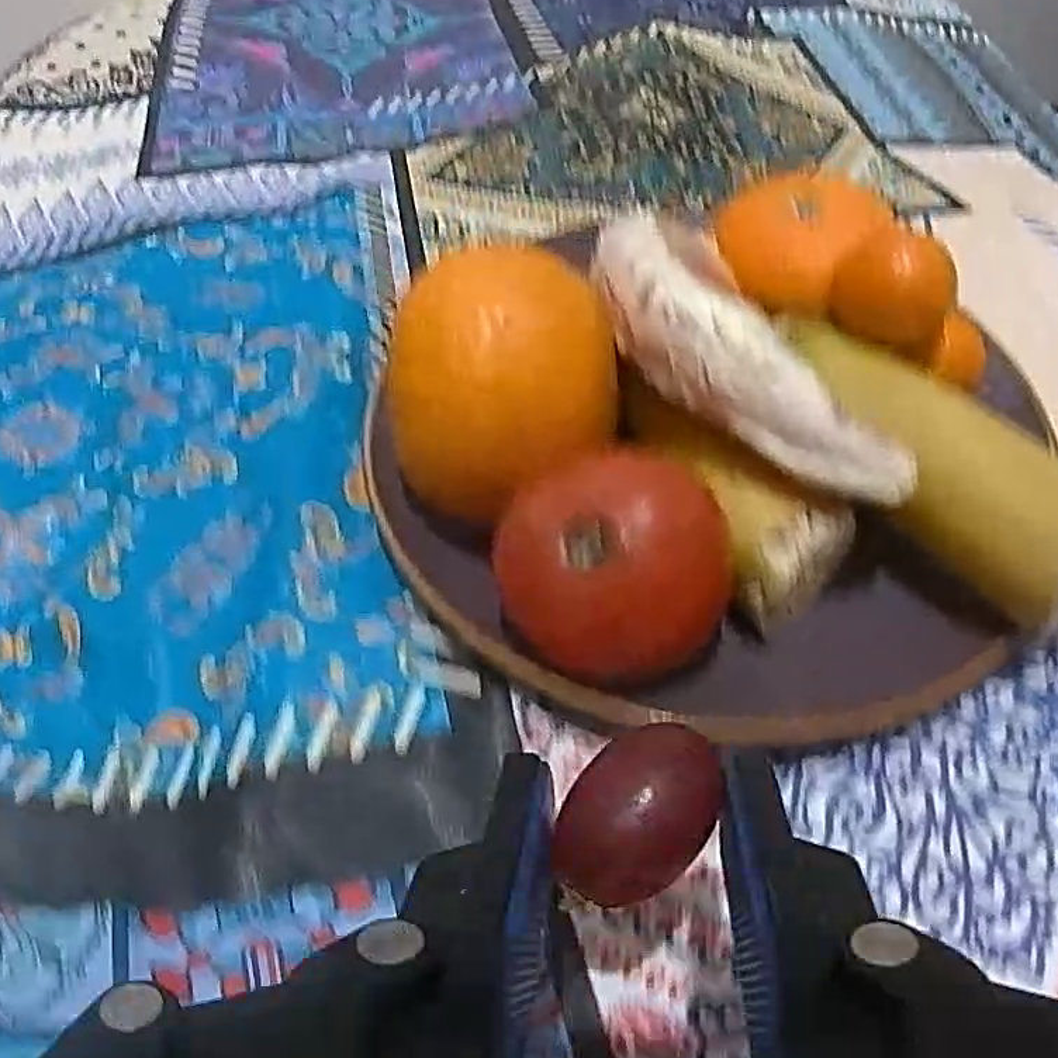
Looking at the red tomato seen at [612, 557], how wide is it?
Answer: 4.9 centimeters.
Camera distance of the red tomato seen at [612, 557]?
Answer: 16.4 centimeters.
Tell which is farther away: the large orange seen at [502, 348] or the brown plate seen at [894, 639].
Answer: The brown plate.
